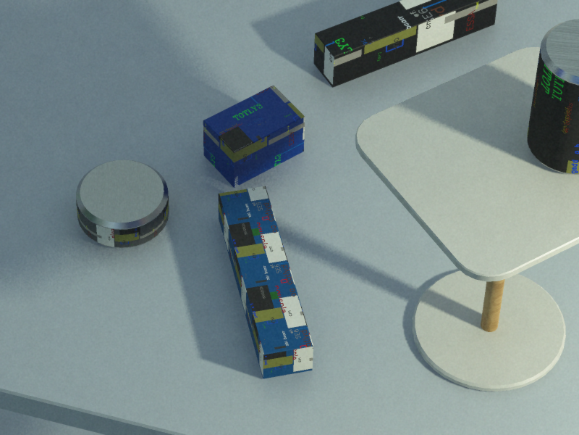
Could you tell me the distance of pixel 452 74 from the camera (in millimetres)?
2137

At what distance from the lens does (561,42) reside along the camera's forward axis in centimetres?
168.2

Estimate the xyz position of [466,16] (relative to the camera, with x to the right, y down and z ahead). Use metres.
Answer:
(0.177, -0.200, 2.150)

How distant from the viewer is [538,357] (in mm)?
1899

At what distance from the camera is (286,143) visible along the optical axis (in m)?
2.04

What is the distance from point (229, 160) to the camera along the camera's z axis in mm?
2012

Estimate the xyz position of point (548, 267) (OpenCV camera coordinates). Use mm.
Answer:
(238, 45, 1977)

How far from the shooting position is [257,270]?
1.92 metres

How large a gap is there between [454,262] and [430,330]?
0.24 m

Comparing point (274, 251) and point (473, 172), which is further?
point (274, 251)

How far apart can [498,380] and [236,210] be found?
0.29 meters

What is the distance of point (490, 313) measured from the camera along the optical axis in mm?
1897

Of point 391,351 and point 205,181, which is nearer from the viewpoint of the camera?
point 391,351

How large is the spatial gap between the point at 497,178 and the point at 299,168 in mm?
353

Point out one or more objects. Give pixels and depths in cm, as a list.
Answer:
- box [253, 135]: 201.0 cm

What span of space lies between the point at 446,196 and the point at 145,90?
0.49 metres

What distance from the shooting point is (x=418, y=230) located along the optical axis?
2.00 metres

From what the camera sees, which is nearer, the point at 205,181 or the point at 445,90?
the point at 445,90
